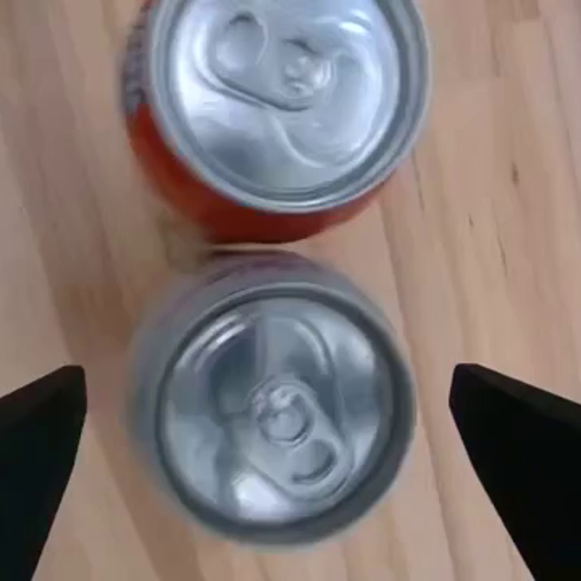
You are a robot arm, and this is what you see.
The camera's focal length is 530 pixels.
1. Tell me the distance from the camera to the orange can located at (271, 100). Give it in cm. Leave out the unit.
9.8
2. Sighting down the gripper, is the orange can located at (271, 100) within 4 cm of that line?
no
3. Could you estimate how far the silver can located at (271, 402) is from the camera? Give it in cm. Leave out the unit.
10.2
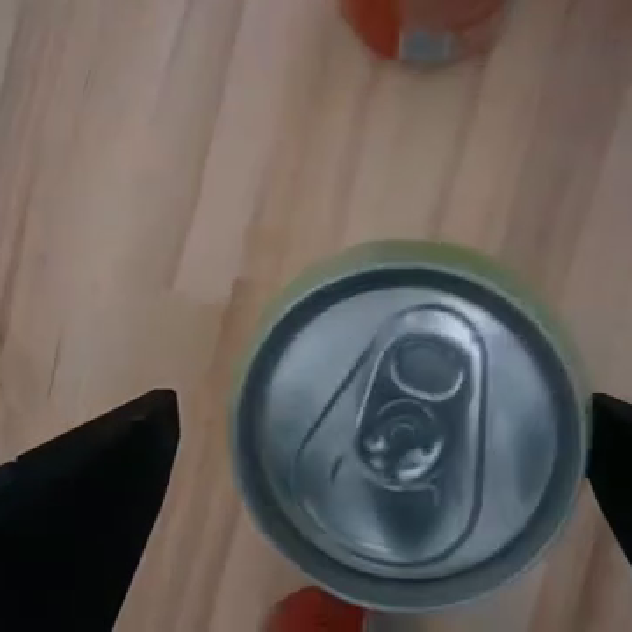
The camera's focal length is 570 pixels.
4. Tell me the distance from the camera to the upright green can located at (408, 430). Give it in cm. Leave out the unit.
8.5
